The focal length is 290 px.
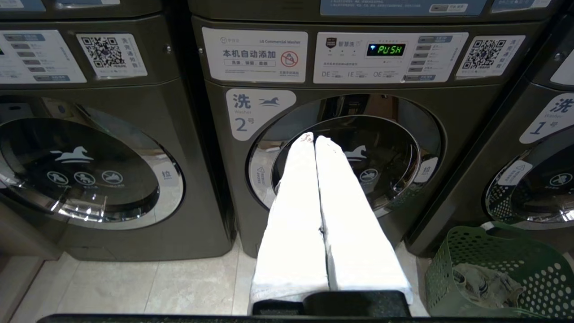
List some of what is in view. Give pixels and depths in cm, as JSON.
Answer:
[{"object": "laundry basket", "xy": [497, 269], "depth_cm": 113.2}]

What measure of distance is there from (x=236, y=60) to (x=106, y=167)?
51.0 cm

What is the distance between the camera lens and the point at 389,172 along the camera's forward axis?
2.779ft

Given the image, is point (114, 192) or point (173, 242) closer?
point (114, 192)

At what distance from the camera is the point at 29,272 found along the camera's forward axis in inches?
46.84

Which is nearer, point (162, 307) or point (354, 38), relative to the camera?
point (354, 38)

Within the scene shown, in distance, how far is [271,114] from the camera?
0.66m

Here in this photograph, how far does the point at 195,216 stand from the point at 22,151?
1.617ft

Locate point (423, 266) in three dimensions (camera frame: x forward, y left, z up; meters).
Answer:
(1.246, -0.583, -0.431)

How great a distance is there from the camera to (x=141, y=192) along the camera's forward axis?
0.90 meters

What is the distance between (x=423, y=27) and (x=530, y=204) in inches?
30.50

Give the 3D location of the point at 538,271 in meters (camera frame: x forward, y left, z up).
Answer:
(1.028, -0.883, -0.374)

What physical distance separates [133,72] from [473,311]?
1153mm

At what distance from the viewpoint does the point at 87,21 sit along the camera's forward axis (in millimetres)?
505

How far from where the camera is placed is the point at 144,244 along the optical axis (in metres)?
1.12

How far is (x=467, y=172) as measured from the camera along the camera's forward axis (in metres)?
0.86

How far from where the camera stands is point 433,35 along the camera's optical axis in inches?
20.87

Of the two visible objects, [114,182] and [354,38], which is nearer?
[354,38]
